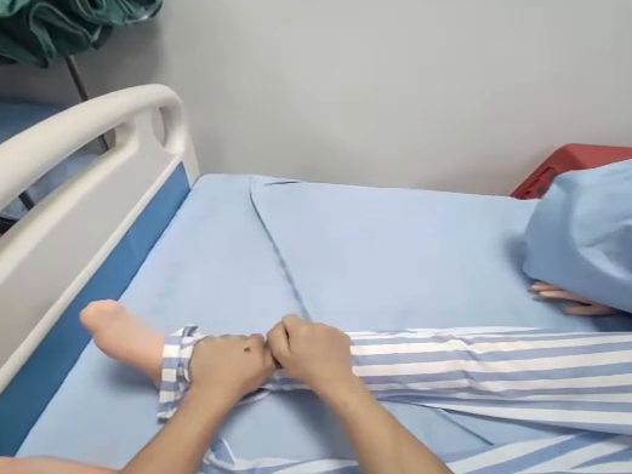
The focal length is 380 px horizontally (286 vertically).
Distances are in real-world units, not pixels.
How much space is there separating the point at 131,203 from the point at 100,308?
0.292 meters

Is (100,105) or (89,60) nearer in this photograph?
(100,105)

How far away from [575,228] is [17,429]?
2.529ft

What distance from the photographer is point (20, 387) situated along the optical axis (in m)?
0.339

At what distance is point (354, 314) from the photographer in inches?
22.56

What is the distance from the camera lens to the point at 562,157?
1.255 meters

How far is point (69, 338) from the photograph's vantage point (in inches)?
16.43

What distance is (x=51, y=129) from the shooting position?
42.2 centimetres

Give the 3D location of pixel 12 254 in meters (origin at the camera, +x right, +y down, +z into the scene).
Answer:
(-0.294, 0.023, 0.348)

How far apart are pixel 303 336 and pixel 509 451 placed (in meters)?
0.309

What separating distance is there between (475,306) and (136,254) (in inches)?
22.37

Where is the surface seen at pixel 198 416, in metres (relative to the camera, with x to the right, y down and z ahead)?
(-0.104, 0.210, 0.296)

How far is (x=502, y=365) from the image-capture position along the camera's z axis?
1.374 ft

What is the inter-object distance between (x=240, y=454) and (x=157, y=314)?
0.275 metres

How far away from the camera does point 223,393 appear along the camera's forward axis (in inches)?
12.91

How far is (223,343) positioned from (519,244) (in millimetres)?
642

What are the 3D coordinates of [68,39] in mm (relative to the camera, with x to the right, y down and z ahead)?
(-532, -540, 888)

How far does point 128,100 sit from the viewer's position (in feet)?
1.827

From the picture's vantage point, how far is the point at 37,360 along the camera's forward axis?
361 millimetres
